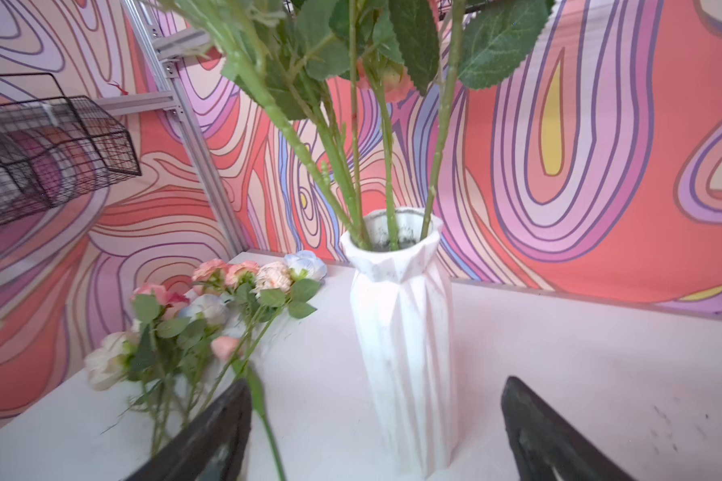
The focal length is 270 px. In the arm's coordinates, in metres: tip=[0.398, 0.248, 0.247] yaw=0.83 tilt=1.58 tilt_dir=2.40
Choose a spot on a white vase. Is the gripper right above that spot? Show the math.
White vase: pixel (400, 293)
Where the gripper would land: below the image
Error right in the image ≈ 0.016 m
Error up in the image ≈ 0.080 m
Image right, in the arm's axes = (cos(yaw), sin(yaw)) = (cos(0.83), sin(0.83)) = (0.675, 0.738)
Image up, in the arm's axes = (-sin(yaw), cos(yaw)) = (-0.738, 0.675)
Move = error right · image right + error up · image up = 0.016 · (0.675, 0.738) + 0.080 · (-0.738, 0.675) = (-0.048, 0.066) m
Target = tip + move = (0.398, 0.248) + (-0.048, 0.066) = (0.350, 0.314) m
Distance to move = √((-0.048)² + 0.066²) = 0.082 m
Lined up (within 0.02 m)? 0.082 ≥ 0.02, so no
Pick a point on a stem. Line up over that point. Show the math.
Stem: pixel (456, 15)
Where the gripper would land: below the image
Error right in the image ≈ 0.052 m
Error up in the image ≈ 0.073 m
Image right, in the arm's axes = (cos(yaw), sin(yaw)) = (cos(0.83), sin(0.83)) = (0.675, 0.738)
Image up, in the arm's axes = (-sin(yaw), cos(yaw)) = (-0.738, 0.675)
Move = error right · image right + error up · image up = 0.052 · (0.675, 0.738) + 0.073 · (-0.738, 0.675) = (-0.019, 0.088) m
Target = tip + move = (0.398, 0.248) + (-0.019, 0.088) = (0.379, 0.336) m
Distance to move = √((-0.019)² + 0.088²) = 0.090 m
Lined up to begin with (within 0.02 m)? 0.090 ≥ 0.02, so no
